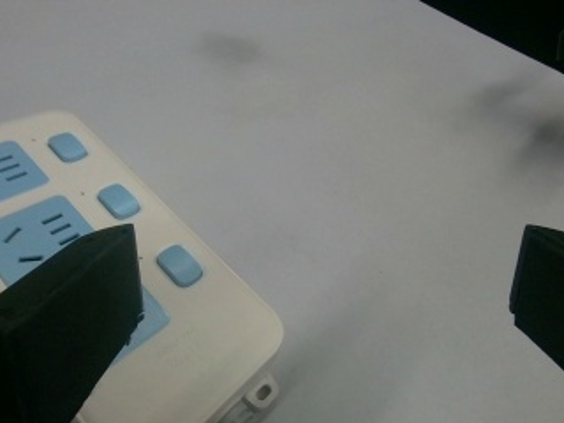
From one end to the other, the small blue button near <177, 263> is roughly 0.8 inches.
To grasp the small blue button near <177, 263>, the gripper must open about 0.4 inches.
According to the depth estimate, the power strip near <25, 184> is 6.3 inches from the camera.
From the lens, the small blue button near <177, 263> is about 6.2 inches away.
